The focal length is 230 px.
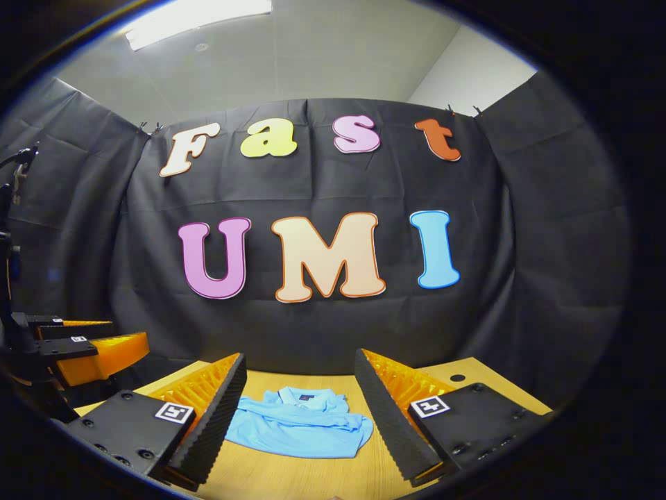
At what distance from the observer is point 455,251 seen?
710mm

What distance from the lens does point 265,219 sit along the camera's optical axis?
2.383ft

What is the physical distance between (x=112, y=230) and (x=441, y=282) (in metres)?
1.342

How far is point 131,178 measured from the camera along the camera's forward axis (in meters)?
0.671

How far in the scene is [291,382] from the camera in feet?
1.928

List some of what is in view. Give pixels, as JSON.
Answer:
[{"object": "ceiling light panel", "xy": [198, 14]}]

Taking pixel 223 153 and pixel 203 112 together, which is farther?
pixel 203 112

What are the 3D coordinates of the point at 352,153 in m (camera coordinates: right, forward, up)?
(0.091, 0.810, 0.437)

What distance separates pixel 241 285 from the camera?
0.678 meters

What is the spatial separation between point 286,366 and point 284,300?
0.286 meters

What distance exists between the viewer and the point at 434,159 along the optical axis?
81.4 cm

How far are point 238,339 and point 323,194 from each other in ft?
2.188

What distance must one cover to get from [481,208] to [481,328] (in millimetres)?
527

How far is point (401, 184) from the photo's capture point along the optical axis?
0.776m

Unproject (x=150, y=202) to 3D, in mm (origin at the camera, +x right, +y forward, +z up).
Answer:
(-750, 677, 239)

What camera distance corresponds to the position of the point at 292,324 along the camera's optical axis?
0.683m

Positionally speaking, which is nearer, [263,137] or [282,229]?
[282,229]

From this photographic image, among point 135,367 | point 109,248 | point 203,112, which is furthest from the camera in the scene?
point 203,112
